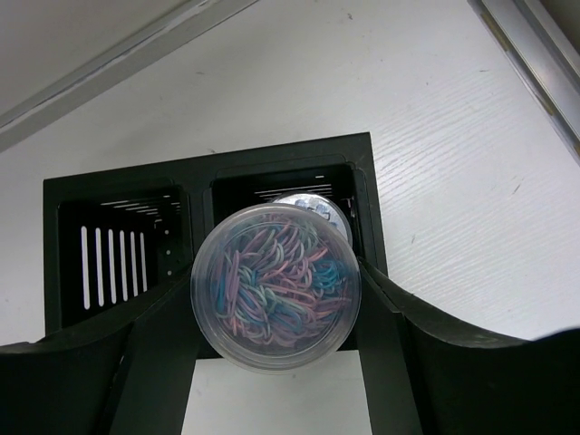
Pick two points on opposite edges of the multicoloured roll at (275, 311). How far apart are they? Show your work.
Real size: about 6.1 cm
Edges: (275, 203), (275, 371)
Size in pixels = 371 - 203 = 168 px
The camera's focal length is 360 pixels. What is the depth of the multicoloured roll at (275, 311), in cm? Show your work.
Distance from the camera = focal length * real size / size in pixels = 360 * 6.1 / 168 = 13.1 cm
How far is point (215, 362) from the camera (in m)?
0.31
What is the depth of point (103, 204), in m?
0.21
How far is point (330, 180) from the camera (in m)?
0.20
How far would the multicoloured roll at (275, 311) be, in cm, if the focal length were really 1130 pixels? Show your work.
Distance from the camera = focal length * real size / size in pixels = 1130 * 6.1 / 168 = 41.0 cm
